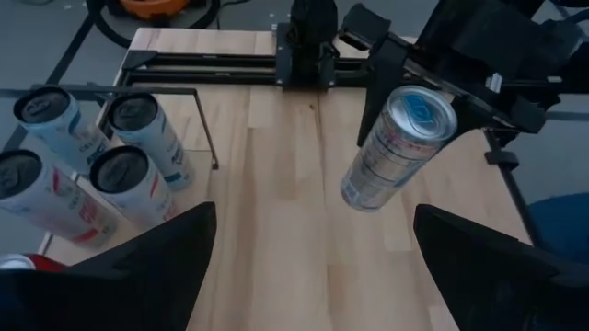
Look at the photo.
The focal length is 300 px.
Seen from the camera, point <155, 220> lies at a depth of 334 millimetres.
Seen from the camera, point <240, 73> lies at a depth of 640 millimetres.
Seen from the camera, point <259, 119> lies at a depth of 583 millimetres.
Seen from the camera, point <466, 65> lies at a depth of 236 millimetres.
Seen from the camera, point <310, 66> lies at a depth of 598 millimetres.
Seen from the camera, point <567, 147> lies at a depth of 1672 millimetres.
